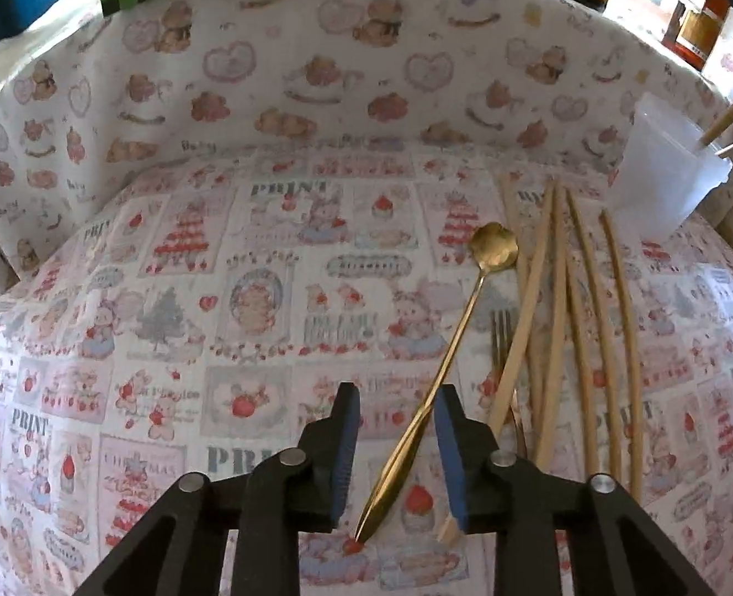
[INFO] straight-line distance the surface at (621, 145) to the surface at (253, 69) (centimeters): 33.9
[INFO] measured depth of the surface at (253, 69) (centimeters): 17.8
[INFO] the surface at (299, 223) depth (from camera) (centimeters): 19.6
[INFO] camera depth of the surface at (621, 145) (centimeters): 24.6
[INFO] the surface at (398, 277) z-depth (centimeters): 17.6
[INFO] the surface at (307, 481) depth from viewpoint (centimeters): 7.1
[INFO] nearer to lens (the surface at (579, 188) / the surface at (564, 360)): surface at (564, 360)
